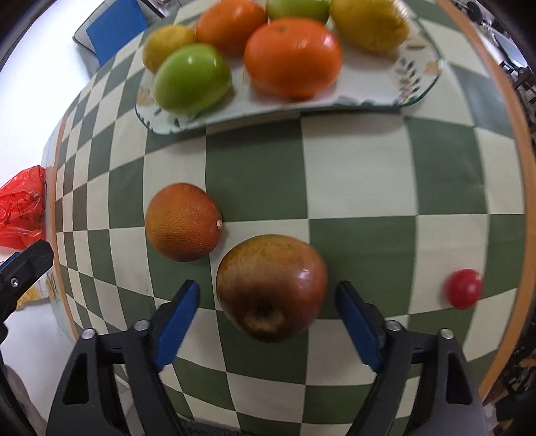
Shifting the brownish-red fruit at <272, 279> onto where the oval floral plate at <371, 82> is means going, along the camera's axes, 2.8in to the right, 4.9in up and 0.6in forward.
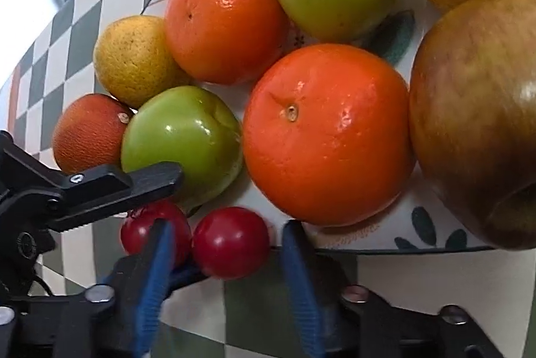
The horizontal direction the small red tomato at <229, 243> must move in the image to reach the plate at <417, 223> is right.
